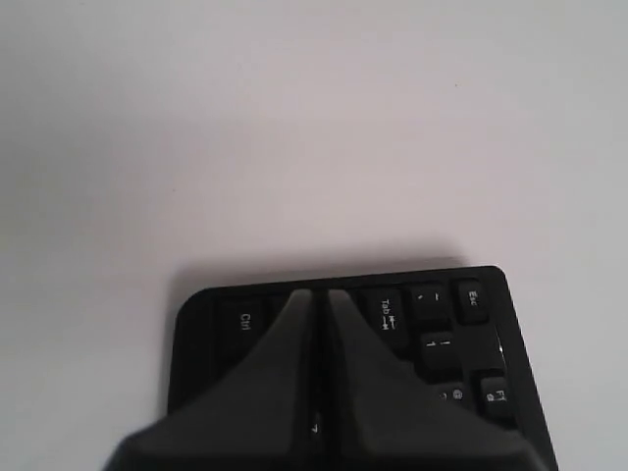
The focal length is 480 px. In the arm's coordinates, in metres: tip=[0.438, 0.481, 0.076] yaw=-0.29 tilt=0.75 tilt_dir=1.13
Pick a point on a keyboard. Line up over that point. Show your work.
Keyboard: pixel (447, 324)
Going straight down, the gripper lands at: (283, 375)
Error right in the image ≈ 0.064 m
Error up in the image ≈ 0.020 m
Image right, in the arm's axes = (cos(yaw), sin(yaw)) = (cos(-0.29), sin(-0.29)) = (0.958, -0.286)
Image up, in the arm's axes = (-sin(yaw), cos(yaw)) = (0.286, 0.958)
Move = error right × image right + error up × image up = 0.064 × (0.958, -0.286) + 0.020 × (0.286, 0.958) = (0.067, 0.001) m
Goal = tip + move = (0.438, 0.481) + (0.067, 0.001) = (0.505, 0.482) m
Distance to move = √(0.067² + 0.001²) = 0.067 m
Lined up already (within 0.02 m)? 0.067 ≥ 0.02, so no
